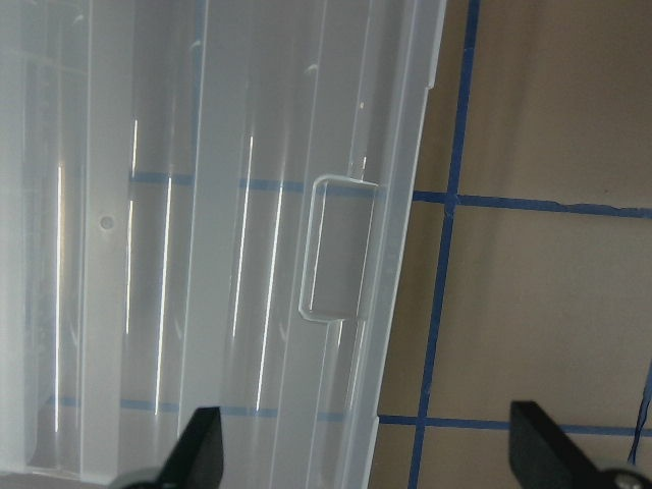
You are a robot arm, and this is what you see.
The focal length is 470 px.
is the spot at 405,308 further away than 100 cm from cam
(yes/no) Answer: No
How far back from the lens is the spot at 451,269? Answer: 47.2 cm
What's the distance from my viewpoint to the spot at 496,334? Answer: 48.7 cm
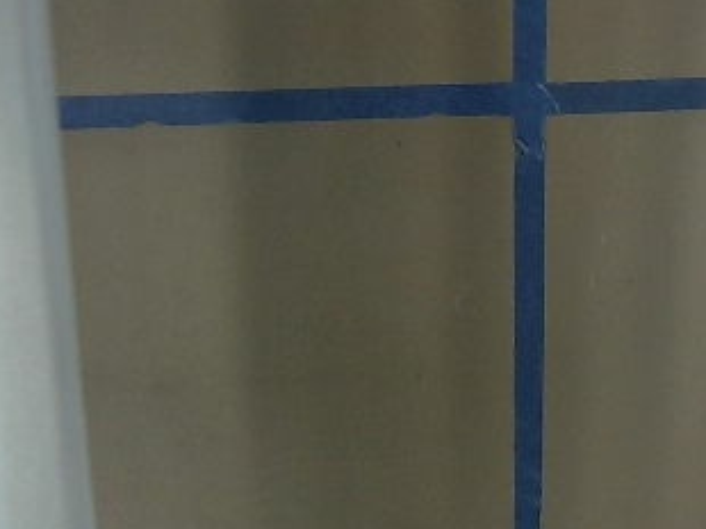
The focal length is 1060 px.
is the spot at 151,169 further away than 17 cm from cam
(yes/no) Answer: Yes
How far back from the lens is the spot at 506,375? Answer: 35.1 cm
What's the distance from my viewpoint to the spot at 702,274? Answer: 33.7 cm
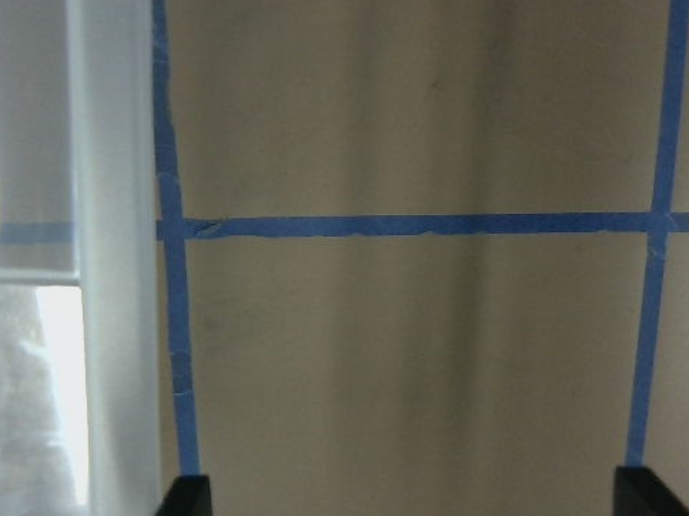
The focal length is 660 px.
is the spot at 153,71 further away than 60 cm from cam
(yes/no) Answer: No
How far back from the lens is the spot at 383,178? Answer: 31.5 cm
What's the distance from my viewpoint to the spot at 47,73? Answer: 29.5 cm
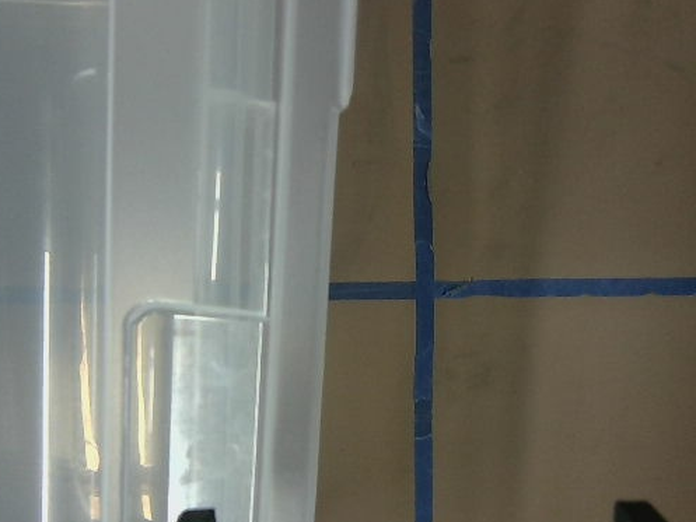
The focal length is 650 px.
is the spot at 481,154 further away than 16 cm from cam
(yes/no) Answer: Yes
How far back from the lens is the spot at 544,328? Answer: 35.3 cm
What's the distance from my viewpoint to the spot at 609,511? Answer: 36.4 cm
